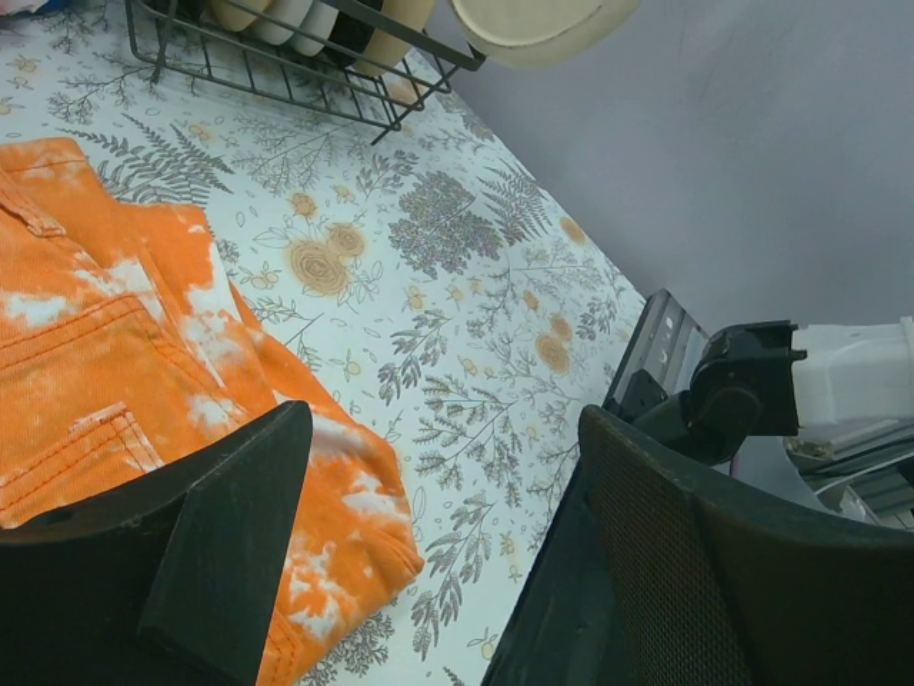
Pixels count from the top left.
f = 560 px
I'm aiming for the orange cloth at 137,358: left or right from here? -> left
how much to nudge the hand left or right for the rack at 239,63
Measure in centimeters. Roughly is fine. Count right as positive. -> -16
The plate at 519,32 sideways from the fingers: how far? Measure in centimeters. Roughly is fine. Count right as positive. -> 5
